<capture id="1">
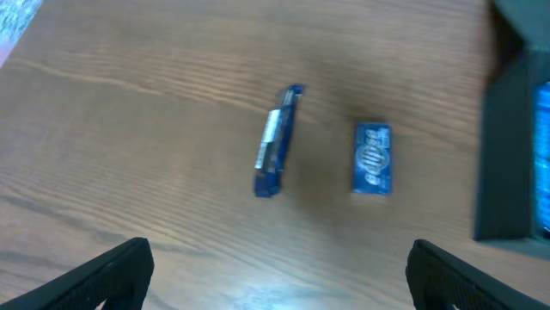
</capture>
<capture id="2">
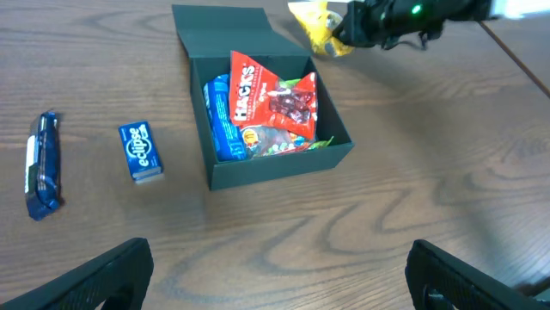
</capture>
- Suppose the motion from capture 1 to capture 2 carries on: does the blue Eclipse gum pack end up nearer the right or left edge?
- left
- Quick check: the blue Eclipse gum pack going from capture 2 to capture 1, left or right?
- right
